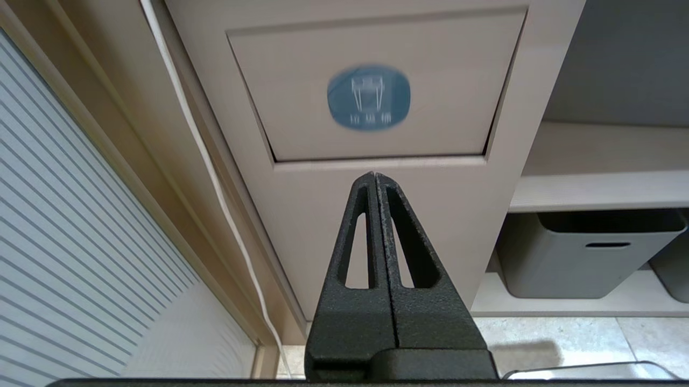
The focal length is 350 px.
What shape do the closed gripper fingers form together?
Together they form a tall, narrow triangle with a pointed tip.
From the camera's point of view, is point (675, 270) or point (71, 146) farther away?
point (675, 270)
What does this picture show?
It shows a black gripper in front of a pale cabinet with a blue label, beside a shelf holding grey bins.
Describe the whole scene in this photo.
A black two-fingered gripper with its fingers closed points toward a pale cabinet that has a framed panel with a blue label on it. To the right are open shelves with grey bins, and to the left are a striped, light-coloured surface and a white cable hanging down. A pale tiled floor shows at the bottom.
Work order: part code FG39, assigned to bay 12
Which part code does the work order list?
FG39
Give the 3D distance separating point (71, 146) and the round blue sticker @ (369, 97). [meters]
0.343
